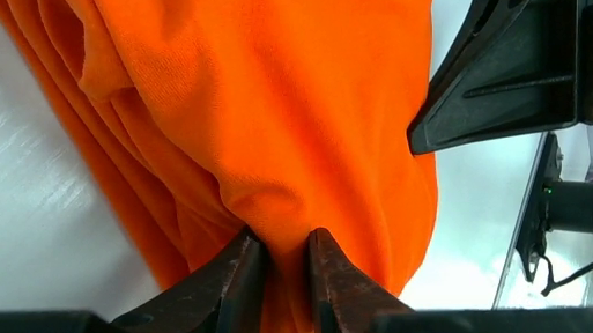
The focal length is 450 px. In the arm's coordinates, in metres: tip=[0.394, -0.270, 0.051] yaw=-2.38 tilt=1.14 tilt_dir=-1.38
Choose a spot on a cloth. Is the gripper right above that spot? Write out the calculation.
Cloth: at (281, 280)
Going straight down, the gripper lands at: (216, 222)
Offset right in the image ≈ -0.007 m, after correcting for the viewing angle (in raw pixels, the point is right of the landing spot)
Offset up in the image ≈ -0.014 m
Image right, in the arm's axes = (cos(yaw), sin(yaw)) = (cos(-2.38), sin(-2.38)) = (-0.724, -0.690)
Image up, in the arm's axes = (-sin(yaw), cos(yaw)) = (0.690, -0.724)
Move = offset right * image right + offset up * image up = -0.007 * (-0.724, -0.690) + (-0.014) * (0.690, -0.724) = (-0.005, 0.015) m
Target = tip + move = (0.394, -0.270) + (-0.005, 0.015) = (0.389, -0.255) m
Length of the move = sqrt((-0.005)^2 + 0.015^2) = 0.016 m
Lined up (within 0.02 m)? 0.016 < 0.02, so yes
